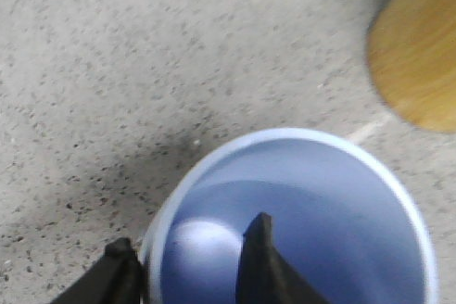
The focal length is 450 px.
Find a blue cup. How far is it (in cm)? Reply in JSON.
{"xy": [351, 231], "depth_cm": 14.5}
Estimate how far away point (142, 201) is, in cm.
22.1
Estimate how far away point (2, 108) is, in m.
0.224
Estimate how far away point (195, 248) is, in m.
0.193
